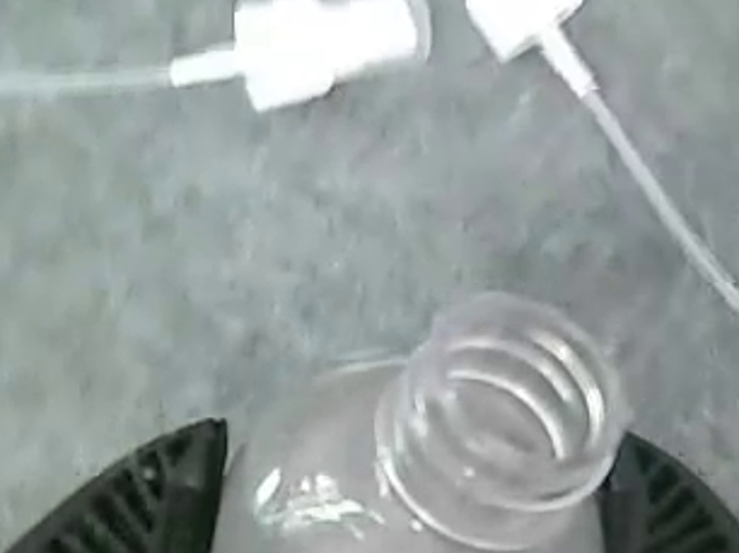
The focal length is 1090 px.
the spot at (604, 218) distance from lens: 281 mm
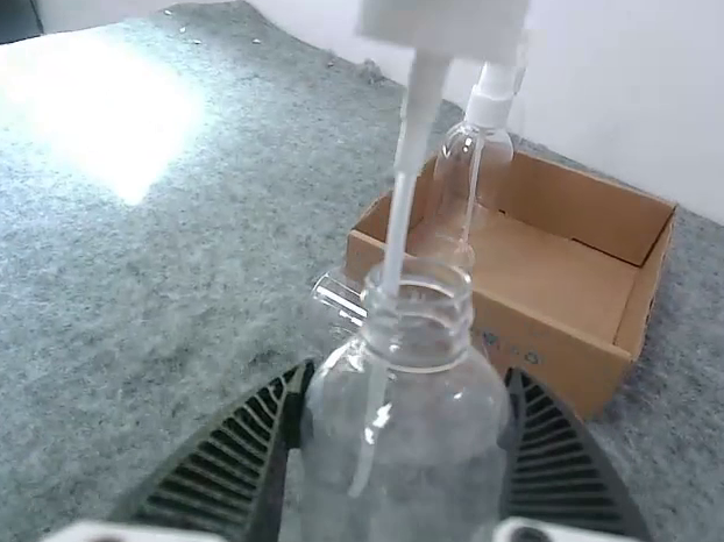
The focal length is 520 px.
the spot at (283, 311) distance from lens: 319 mm
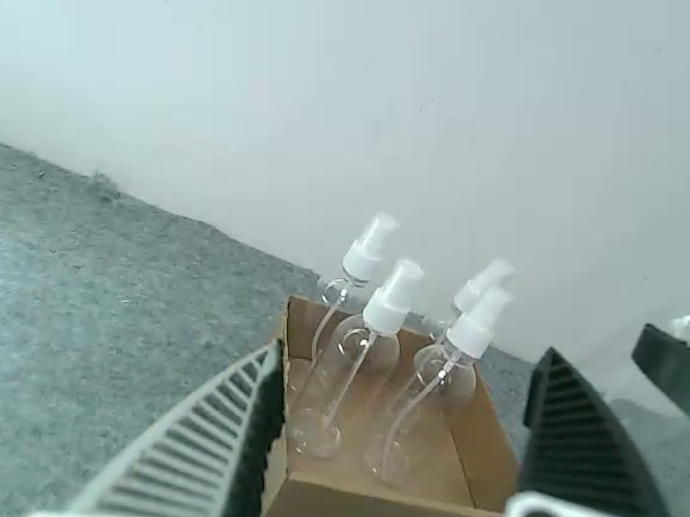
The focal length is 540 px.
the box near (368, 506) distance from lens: 272 mm
